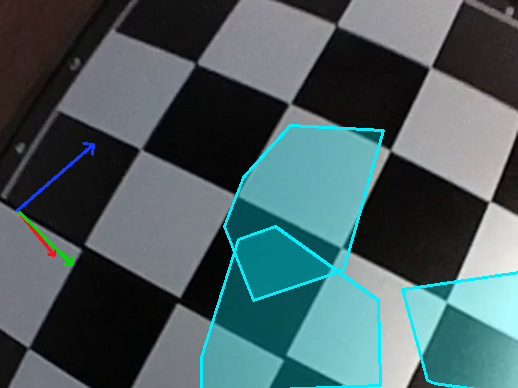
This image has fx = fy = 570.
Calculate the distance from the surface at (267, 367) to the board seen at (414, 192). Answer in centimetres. 6.2 centimeters
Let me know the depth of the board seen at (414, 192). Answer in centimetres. 15.2 centimeters
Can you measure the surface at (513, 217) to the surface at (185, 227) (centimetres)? 9.1 centimeters
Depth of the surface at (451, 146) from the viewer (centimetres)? 15.6 centimeters
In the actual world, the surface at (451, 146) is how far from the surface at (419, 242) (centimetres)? 3.0 centimeters
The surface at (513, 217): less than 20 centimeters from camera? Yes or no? Yes
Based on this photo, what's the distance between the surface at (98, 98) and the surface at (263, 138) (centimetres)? 5.2 centimeters
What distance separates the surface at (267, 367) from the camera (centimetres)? 13.9 centimeters
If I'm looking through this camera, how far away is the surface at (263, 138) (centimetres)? 15.9 centimeters
